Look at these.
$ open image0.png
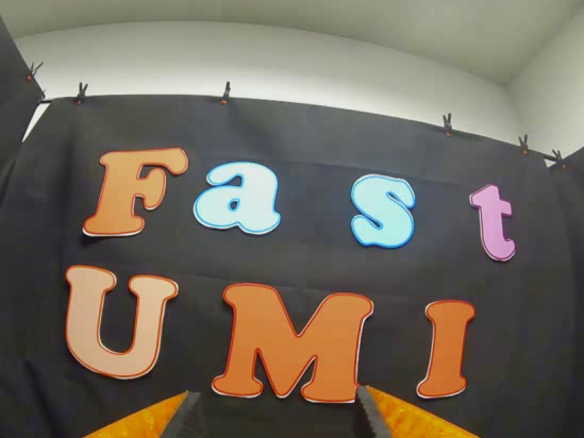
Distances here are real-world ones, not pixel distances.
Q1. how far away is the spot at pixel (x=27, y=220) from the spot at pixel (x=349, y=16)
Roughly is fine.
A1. 2.8 m

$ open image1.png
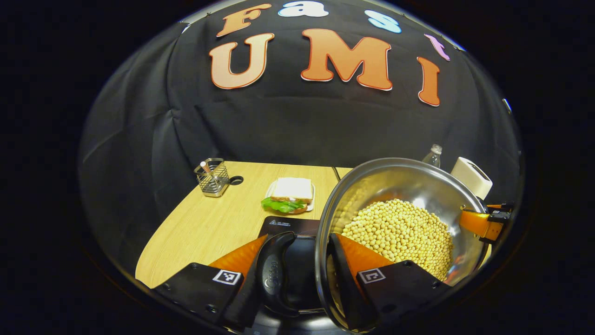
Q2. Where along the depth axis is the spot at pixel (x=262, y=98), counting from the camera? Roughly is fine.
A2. 0.5 m

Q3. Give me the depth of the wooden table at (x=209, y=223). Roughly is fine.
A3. 0.3 m

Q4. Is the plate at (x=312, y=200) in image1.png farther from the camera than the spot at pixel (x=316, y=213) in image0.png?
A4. no

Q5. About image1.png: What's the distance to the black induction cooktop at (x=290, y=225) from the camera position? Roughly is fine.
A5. 0.3 m

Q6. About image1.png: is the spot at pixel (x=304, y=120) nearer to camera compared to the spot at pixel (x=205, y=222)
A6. no

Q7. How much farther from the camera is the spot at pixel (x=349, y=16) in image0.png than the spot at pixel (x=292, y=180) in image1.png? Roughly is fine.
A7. 1.9 m

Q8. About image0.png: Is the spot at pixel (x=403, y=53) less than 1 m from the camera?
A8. no

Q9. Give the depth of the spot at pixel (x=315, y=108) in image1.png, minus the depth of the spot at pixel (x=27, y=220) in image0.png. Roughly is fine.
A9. -0.3 m

